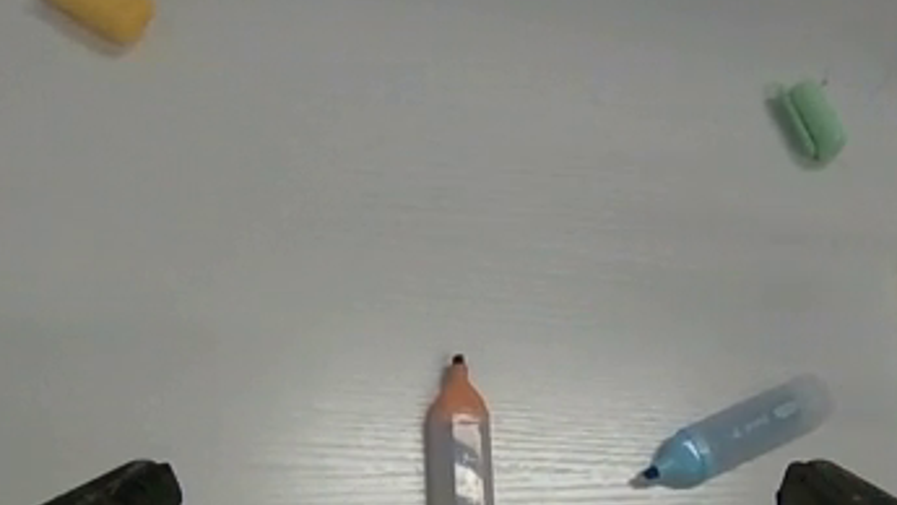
Operator: am i left of the blue marker at (789, 412)
a) Yes
b) No
Robot: a) Yes
Operator: How far ahead, along the approach direction, is the blue marker at (789, 412) from the gripper fingers?
a) 100 millimeters
b) 351 millimeters
c) 188 millimeters
d) 54 millimeters
Robot: c) 188 millimeters
